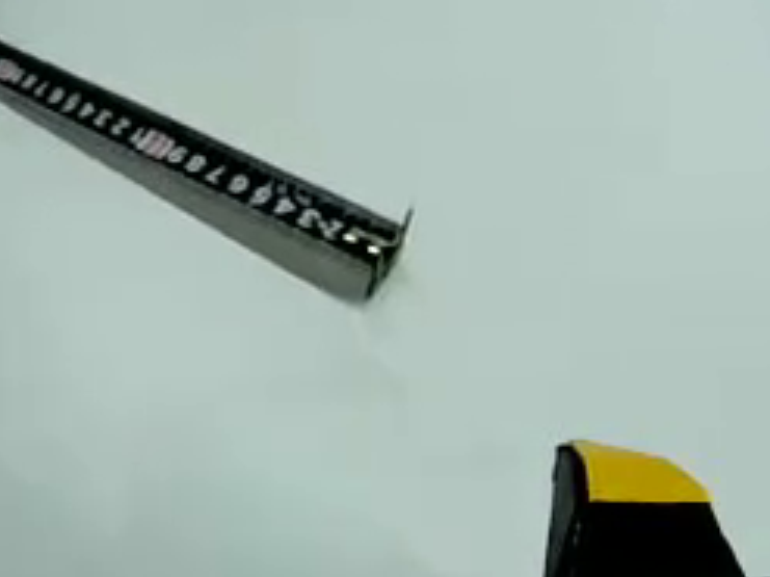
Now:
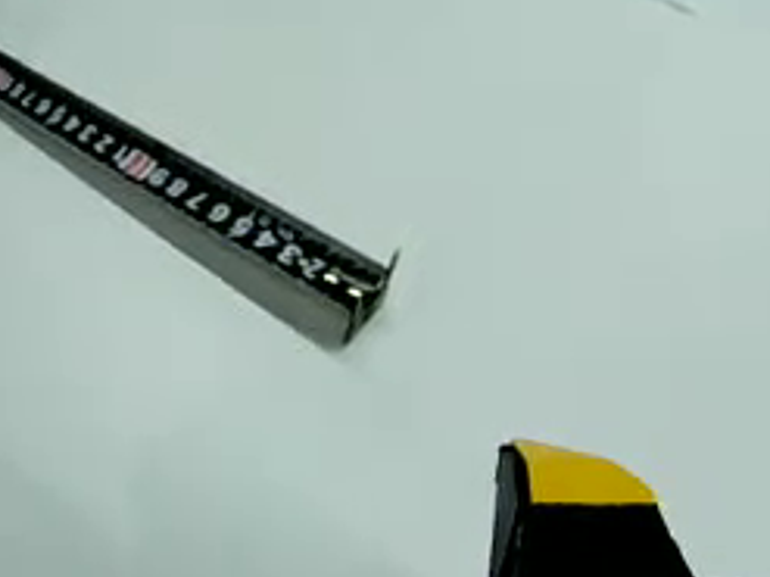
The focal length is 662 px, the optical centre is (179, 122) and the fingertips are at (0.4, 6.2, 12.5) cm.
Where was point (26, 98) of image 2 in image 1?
[38, 88]
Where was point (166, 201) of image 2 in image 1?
[186, 176]
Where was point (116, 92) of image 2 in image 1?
[124, 76]
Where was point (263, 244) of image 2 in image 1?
[283, 211]
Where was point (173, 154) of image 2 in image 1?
[189, 132]
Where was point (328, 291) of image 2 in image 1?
[349, 250]
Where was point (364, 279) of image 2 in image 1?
[381, 236]
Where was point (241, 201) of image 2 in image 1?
[258, 172]
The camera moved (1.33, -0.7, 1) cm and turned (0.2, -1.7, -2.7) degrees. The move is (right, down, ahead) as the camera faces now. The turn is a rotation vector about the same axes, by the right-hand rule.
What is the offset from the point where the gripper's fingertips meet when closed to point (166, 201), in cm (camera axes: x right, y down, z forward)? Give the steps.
Match in image 1: (186, 176)
Lens distortion: small
With the camera's turn undone = (186, 176) rotated by (-0.2, 1.7, 2.7) degrees = (203, 179)
Parallax in x = 203 - 166 = 37 px
Pixels from centre = 203 - 179 = 24 px
Depth = (focal length * move right - pixels from centre * move ahead) / parallax = (662 * 1.33 - 24 * 1) / 37 = (880.46 - 24) / 37 = 856.46 / 37 = 23.1 cm
Right of the camera = (x - centre x) * depth / focal length = (166 - 179) * 23.1 / 662 = -0.5 cm
Down from the camera = (y - centre y) * depth / focal length = (201 - 122) * 23.1 / 662 = 2.8 cm
Offset = (right, down, depth) - fingertips = (-0.5, 2.8, 23.1) - (0.4, 6.2, 12.5) = (-0.9, -3.4, 10.6) cm
Between the fingers? no
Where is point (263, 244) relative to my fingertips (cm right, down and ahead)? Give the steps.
Match in image 1: (283, 211)
Lens distortion: small
With the camera's turn undone = (283, 211) rotated by (-0.2, 1.7, 2.7) degrees = (299, 219)
Parallax in x = 299 - 263 = 36 px
Pixels from centre = 299 - 179 = 120 px
Depth = (focal length * move right - pixels from centre * move ahead) / parallax = (662 * 1.33 - 120 * 1) / 36 = (880.46 - 120) / 36 = 760.46 / 36 = 21.1 cm
Right of the camera = (x - centre x) * depth / focal length = (263 - 179) * 21.1 / 662 = 2.7 cm
Down from the camera = (y - centre y) * depth / focal length = (244 - 122) * 21.1 / 662 = 3.9 cm
Offset = (right, down, depth) - fingertips = (2.7, 3.9, 21.1) - (0.4, 6.2, 12.5) = (2.3, -2.3, 8.6) cm
Between the fingers? no
